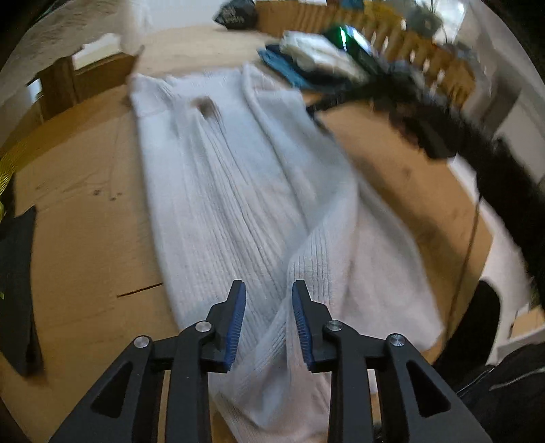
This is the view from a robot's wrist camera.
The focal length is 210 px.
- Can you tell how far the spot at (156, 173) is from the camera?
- 17.6 cm
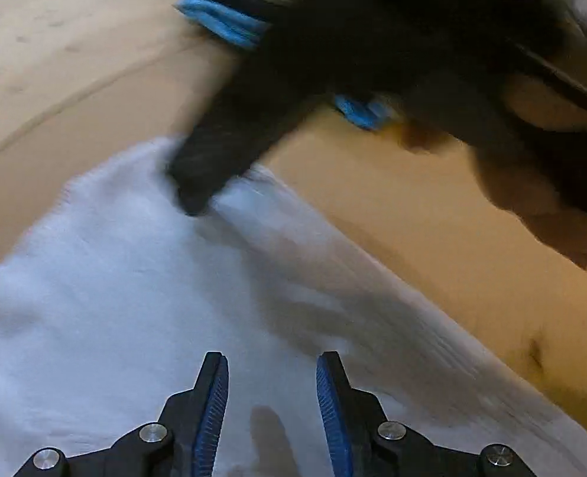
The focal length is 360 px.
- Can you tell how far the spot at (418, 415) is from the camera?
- 14.9 cm
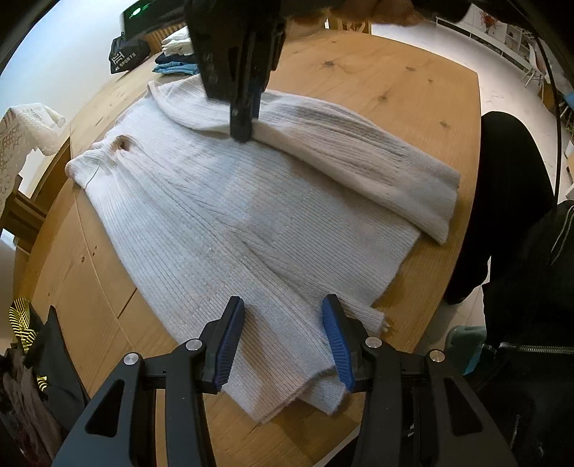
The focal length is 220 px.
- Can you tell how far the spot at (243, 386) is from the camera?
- 11.8 cm
